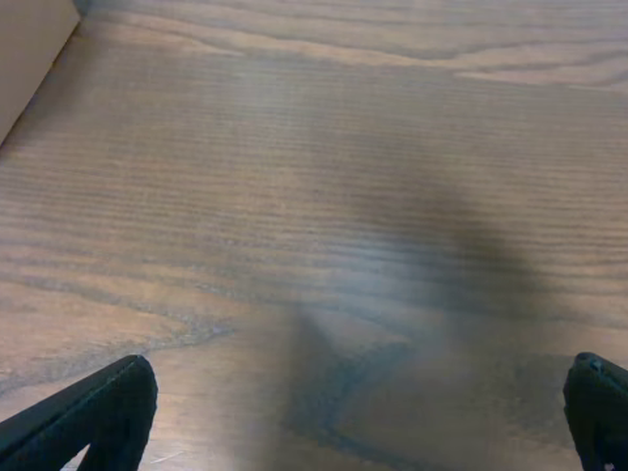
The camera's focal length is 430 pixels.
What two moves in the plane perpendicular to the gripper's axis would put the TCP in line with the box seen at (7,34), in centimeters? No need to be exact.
19 centimeters left, then 7 centimeters up
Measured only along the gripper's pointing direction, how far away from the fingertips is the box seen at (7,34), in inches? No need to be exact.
7 inches
